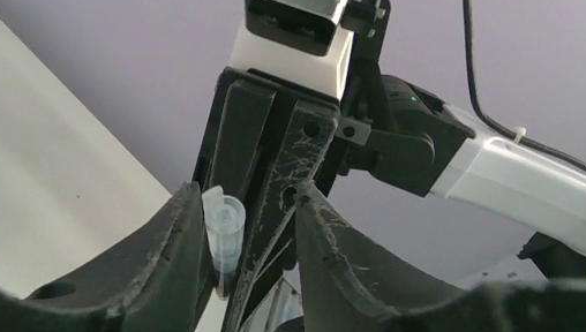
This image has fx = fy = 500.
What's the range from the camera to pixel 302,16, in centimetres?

20.8

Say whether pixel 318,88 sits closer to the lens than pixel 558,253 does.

yes

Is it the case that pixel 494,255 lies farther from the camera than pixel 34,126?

yes

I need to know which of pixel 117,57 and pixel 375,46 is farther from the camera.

pixel 117,57

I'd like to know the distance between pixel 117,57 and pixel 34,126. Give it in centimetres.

19.7

